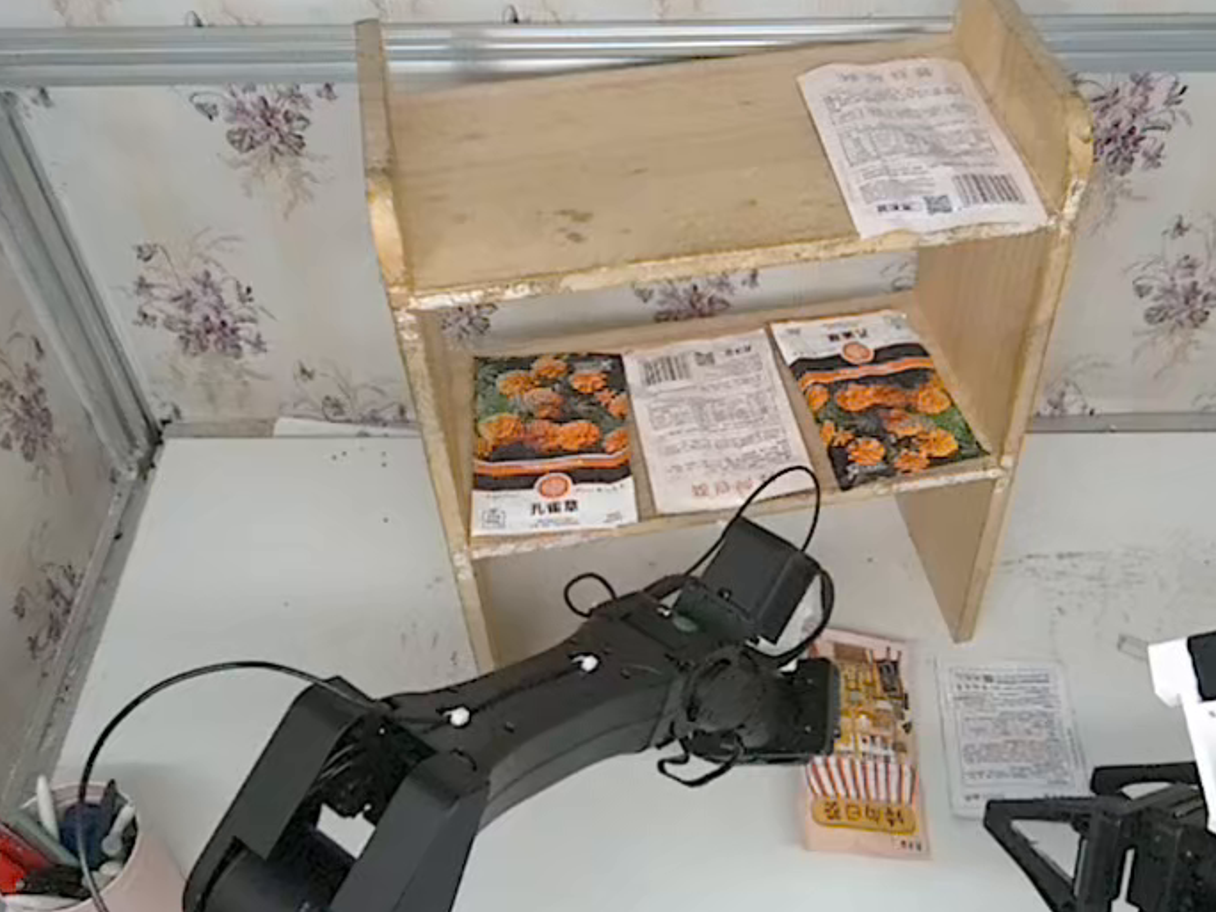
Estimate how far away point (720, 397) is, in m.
0.957
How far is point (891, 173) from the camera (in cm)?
75.9
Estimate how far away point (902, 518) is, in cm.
116.6
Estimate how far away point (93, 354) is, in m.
1.169
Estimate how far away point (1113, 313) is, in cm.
119.1
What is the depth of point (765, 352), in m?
0.978
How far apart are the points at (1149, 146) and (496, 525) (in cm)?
62.7
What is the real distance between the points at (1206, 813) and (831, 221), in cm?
37.5
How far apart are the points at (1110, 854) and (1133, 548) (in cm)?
61.3
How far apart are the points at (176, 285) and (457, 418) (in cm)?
38.3
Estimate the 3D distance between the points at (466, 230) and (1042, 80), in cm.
34.1
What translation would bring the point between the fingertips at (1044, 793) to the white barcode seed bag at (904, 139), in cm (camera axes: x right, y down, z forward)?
-5.9, -37.5, 10.2
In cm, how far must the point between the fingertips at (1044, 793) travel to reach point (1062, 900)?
9.1
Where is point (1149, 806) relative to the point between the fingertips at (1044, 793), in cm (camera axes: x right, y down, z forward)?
2.2, -1.3, -9.7
